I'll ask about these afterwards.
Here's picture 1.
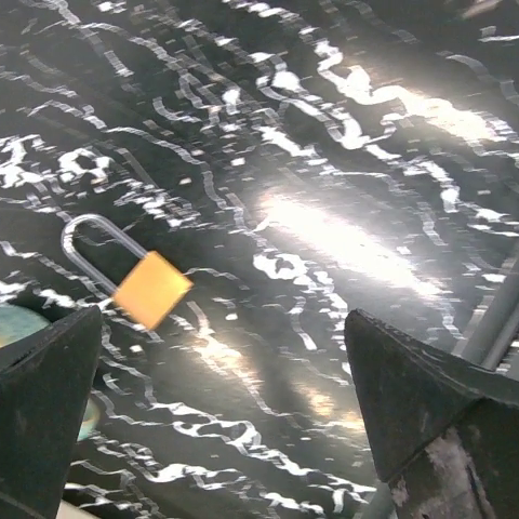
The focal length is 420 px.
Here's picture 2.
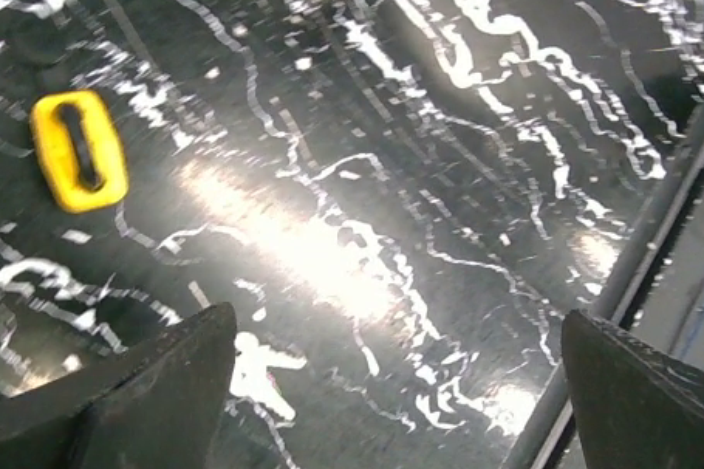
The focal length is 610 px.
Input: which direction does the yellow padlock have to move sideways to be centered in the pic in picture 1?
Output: right
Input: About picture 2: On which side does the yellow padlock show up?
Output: left
